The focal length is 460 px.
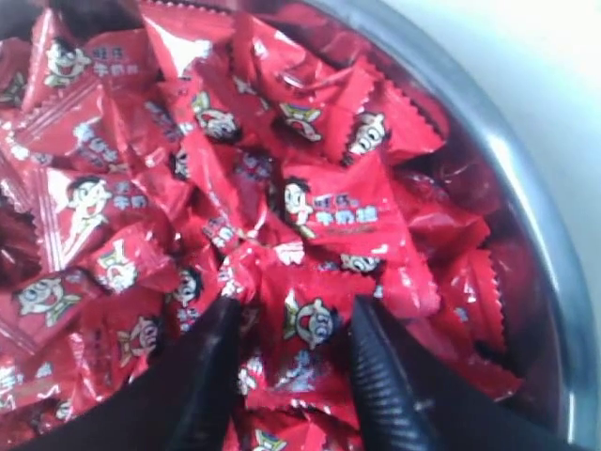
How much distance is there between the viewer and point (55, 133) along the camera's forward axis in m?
0.129

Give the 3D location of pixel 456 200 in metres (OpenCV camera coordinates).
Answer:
(0.043, -0.001, 0.125)

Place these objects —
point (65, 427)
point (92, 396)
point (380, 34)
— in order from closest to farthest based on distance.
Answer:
point (65, 427) → point (380, 34) → point (92, 396)

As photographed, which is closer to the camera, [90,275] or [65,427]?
[65,427]

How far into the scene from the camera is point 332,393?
124mm

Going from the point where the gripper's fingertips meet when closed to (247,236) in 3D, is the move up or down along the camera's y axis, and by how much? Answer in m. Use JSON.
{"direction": "up", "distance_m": 0.024}

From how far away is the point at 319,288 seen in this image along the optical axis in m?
0.119

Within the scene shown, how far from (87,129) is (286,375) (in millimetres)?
86

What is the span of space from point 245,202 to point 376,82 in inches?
1.73

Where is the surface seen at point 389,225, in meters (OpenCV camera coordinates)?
(0.023, 0.005, 0.116)

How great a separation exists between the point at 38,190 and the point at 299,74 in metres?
0.083

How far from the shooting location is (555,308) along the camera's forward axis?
103 millimetres

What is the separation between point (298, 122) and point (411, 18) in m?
0.049

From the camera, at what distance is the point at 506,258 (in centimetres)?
11.5

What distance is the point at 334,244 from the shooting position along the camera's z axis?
0.390 feet

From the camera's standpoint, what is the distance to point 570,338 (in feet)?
0.337

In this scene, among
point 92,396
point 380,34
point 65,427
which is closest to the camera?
point 65,427

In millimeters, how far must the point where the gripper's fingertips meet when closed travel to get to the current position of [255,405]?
31

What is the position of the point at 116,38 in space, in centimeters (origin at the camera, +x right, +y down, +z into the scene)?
(-5.2, -4.8, 13.3)

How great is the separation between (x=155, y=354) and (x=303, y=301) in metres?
0.051

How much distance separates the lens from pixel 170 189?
0.130m

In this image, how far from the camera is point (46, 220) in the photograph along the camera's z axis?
136 millimetres

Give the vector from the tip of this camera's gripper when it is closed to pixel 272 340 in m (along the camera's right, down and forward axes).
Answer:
(-0.006, 0.004, 0.003)

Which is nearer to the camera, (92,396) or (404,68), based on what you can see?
(404,68)

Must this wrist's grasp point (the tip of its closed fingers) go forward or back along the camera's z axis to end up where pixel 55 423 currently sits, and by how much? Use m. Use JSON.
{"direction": "forward", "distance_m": 0.033}
